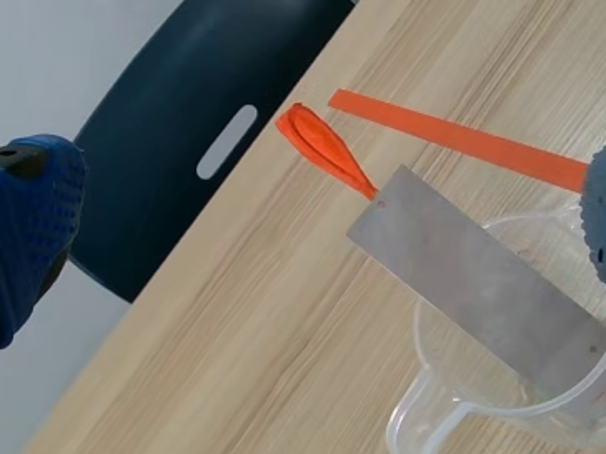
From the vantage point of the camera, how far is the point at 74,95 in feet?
4.031

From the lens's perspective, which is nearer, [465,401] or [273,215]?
[465,401]

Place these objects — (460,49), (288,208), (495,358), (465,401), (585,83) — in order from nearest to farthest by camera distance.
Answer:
1. (465,401)
2. (495,358)
3. (585,83)
4. (460,49)
5. (288,208)

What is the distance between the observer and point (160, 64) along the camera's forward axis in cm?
74.8

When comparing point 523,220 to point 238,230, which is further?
point 238,230

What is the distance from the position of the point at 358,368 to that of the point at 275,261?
13.3cm

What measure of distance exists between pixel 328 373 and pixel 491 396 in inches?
5.68

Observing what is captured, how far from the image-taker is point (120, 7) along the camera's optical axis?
1378 mm

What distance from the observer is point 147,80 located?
0.747 meters

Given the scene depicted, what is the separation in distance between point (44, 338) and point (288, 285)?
0.699m

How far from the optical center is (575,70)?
0.437 metres

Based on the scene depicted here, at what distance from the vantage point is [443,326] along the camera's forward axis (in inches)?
12.46

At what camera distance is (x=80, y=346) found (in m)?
1.107

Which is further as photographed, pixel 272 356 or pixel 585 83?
pixel 272 356

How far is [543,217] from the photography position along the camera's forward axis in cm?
29.7

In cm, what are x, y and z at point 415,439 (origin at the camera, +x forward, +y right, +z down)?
(29.7, 4.9, 9.3)

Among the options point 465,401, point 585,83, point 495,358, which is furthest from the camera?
point 585,83

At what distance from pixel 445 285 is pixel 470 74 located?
24.3 cm

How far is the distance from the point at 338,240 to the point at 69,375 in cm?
75.5

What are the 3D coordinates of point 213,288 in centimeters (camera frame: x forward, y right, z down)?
(56.0, -7.6, 5.2)

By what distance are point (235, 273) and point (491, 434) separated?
26.2 cm

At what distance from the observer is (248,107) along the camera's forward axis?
808 millimetres

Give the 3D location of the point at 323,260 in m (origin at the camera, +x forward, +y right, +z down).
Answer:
(0.495, 0.015, 0.024)
